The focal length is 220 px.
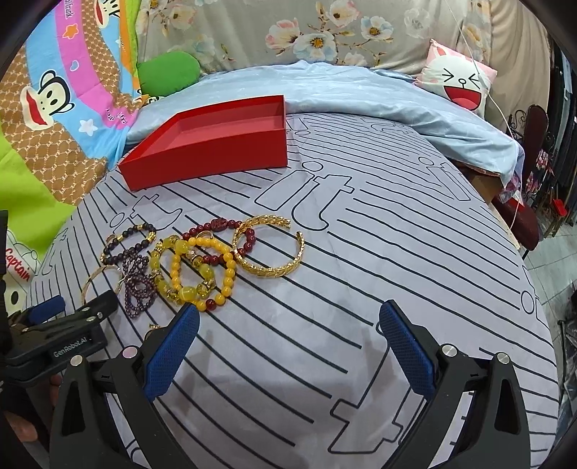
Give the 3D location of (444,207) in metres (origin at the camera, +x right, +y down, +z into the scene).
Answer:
(0.171, -0.039, 0.201)

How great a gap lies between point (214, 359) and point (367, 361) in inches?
3.79

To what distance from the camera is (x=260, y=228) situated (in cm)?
19.8

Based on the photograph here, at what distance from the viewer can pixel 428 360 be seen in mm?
61

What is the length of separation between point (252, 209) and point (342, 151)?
16.1 cm

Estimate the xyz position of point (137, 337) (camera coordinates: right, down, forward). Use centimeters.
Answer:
(-11.6, 7.3, 13.1)

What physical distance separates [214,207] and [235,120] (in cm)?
29.6

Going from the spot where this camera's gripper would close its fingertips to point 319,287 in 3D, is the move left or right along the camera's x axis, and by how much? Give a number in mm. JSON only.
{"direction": "right", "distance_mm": 20}

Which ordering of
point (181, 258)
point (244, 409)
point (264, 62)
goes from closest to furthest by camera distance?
point (244, 409)
point (181, 258)
point (264, 62)

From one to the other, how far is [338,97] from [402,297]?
1.523ft

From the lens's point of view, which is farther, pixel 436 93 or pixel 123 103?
pixel 436 93

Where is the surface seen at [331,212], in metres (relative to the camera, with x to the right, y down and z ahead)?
(0.039, -0.028, 0.205)

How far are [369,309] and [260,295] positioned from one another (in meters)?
0.08

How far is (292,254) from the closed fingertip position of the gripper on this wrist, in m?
0.06

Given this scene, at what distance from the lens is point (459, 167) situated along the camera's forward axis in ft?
1.38

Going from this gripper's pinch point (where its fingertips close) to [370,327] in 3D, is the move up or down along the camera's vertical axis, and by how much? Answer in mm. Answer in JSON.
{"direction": "down", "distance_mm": 19}

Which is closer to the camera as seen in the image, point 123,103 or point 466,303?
point 466,303

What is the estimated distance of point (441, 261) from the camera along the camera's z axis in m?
0.16

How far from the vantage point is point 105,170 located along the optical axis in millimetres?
362

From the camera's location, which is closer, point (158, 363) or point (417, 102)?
point (158, 363)

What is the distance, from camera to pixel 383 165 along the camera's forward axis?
0.852 feet

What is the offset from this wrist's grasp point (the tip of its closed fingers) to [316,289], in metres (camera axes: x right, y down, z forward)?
(0.018, -0.003, 0.025)

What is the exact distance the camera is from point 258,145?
0.24m

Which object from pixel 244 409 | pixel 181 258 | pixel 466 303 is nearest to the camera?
pixel 244 409

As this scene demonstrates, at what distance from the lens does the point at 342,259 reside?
169mm

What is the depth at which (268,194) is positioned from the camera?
0.23 metres

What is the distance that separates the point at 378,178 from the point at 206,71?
3.932 feet
